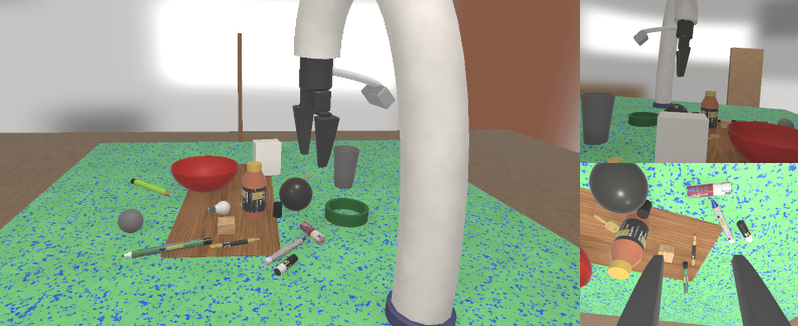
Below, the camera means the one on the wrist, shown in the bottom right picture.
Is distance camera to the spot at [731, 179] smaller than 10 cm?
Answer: no
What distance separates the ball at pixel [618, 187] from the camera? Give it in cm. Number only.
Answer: 19.2
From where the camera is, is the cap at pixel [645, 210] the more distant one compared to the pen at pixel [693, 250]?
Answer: no
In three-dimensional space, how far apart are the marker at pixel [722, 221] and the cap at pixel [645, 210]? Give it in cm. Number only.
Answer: 13.2
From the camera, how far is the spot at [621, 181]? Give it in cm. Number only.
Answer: 19.2
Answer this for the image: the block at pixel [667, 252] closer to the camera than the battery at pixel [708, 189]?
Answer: no
